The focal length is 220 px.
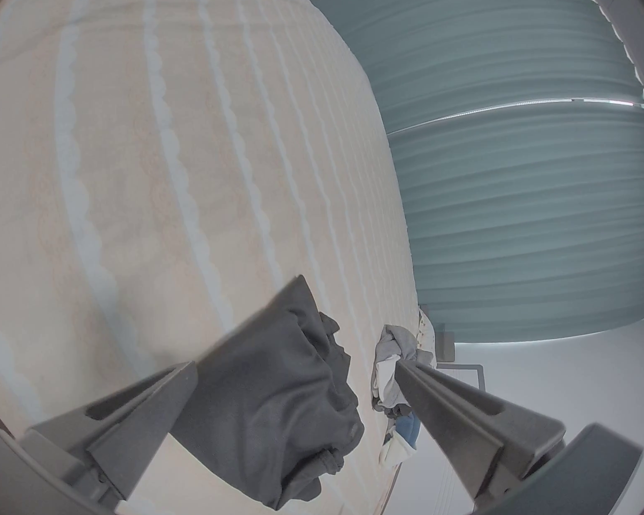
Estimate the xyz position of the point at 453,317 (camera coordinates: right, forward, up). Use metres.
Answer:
(1.077, 1.604, -0.476)

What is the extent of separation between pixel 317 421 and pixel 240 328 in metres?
0.150

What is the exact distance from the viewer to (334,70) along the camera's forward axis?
20.13 inches

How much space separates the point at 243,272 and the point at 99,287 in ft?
0.388

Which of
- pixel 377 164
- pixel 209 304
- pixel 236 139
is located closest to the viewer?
pixel 209 304

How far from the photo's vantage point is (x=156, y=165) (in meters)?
0.122

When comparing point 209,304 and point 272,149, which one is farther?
point 272,149

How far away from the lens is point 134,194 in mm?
108

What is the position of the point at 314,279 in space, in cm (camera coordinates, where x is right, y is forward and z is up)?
(-1.1, 29.2, -3.0)

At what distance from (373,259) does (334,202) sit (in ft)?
0.745

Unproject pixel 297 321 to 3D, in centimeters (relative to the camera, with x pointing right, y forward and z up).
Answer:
(-2.4, 21.1, -6.5)

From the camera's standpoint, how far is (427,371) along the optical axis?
0.077 m

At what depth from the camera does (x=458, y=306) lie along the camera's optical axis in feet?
5.123

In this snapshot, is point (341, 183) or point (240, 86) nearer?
point (240, 86)

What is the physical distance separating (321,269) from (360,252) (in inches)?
6.88

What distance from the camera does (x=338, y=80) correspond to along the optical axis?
0.528m

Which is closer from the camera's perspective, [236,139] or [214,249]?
[214,249]

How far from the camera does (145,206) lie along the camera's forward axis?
115 mm

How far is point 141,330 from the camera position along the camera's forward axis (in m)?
0.105

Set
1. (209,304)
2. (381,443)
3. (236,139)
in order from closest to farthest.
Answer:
(209,304) < (236,139) < (381,443)

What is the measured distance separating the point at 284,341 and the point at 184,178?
16.9 centimetres

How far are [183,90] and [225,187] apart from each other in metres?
0.101

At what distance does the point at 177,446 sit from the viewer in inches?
4.18
